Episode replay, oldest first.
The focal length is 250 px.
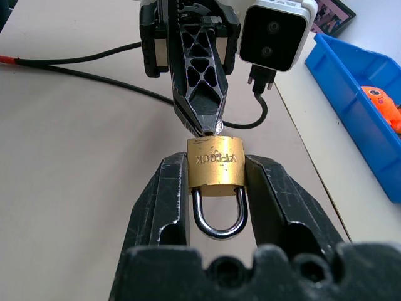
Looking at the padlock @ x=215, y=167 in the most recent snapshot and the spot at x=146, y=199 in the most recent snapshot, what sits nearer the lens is the spot at x=146, y=199 in the most recent snapshot.
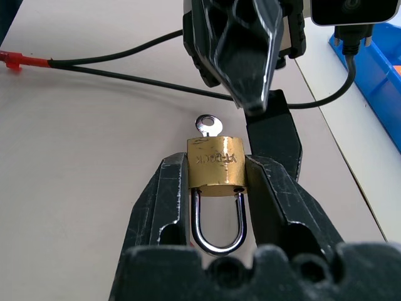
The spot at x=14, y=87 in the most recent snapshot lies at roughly 21.2 centimetres from the camera.
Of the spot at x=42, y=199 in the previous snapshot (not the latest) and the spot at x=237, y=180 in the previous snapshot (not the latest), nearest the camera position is the spot at x=237, y=180 in the previous snapshot (not the latest).
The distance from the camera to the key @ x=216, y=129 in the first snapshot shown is 11.6 centimetres.
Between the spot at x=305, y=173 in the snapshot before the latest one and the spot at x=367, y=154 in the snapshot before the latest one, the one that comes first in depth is the spot at x=305, y=173 in the snapshot before the latest one.
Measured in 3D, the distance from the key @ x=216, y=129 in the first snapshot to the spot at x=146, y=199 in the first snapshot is 5.5 centimetres.
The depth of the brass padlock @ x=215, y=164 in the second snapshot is 9.7 centimetres.
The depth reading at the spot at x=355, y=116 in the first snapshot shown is 39.7 centimetres.
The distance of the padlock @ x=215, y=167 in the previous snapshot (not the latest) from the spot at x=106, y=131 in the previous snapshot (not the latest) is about 17.3 centimetres.
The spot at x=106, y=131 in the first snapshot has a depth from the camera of 23.9 centimetres.
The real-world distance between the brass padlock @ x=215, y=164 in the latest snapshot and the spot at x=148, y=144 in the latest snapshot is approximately 13.6 centimetres.
